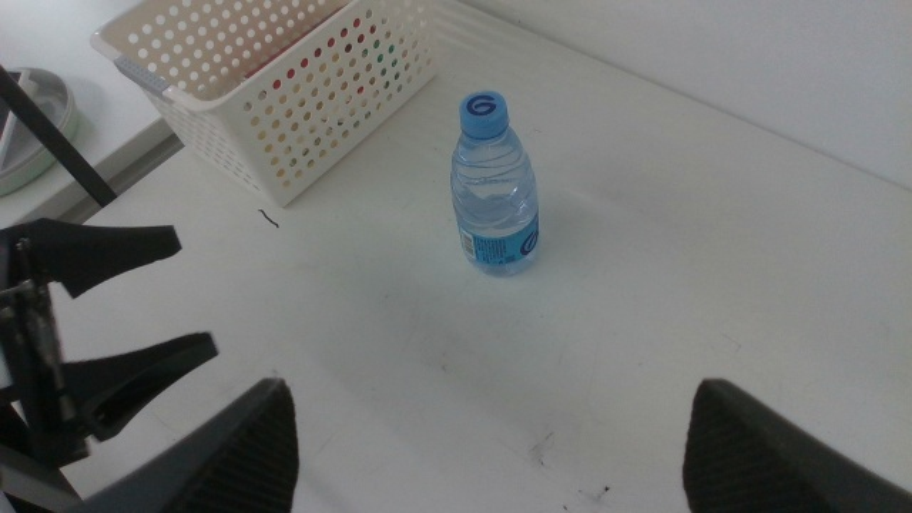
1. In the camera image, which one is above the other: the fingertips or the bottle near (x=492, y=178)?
The bottle near (x=492, y=178).
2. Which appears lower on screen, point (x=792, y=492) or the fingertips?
Point (x=792, y=492).
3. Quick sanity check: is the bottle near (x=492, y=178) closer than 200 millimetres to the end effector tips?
No.
